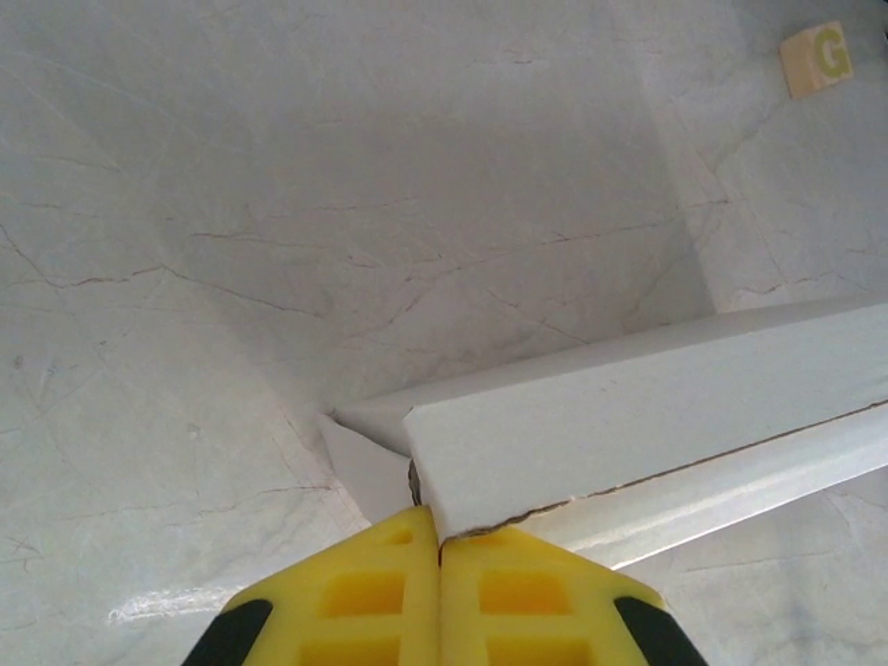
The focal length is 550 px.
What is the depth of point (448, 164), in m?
0.229
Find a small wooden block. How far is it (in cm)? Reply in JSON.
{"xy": [815, 58], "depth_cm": 27.5}
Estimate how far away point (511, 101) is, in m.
0.238
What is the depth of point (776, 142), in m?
0.285
